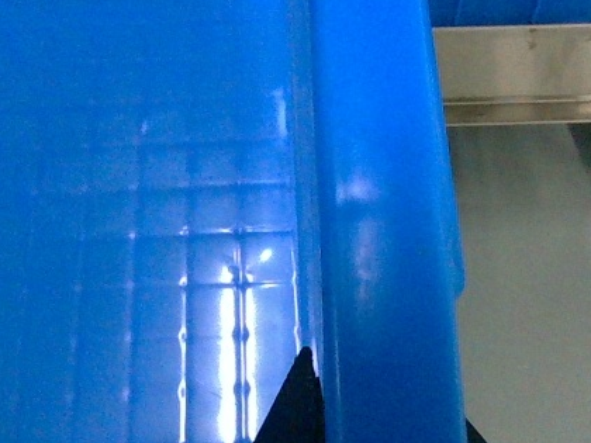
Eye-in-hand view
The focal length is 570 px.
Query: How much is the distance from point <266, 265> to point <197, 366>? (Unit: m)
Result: That's roughly 0.047 m.
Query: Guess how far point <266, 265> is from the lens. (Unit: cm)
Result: The depth is 22.8 cm.
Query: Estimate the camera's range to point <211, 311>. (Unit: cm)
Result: Point <211, 311> sits about 22.2 cm away.
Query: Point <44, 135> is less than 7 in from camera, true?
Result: No.
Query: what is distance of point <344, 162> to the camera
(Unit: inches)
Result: I'd say 2.9 in.
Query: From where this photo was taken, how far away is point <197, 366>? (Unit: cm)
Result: I'd say 21.5 cm.
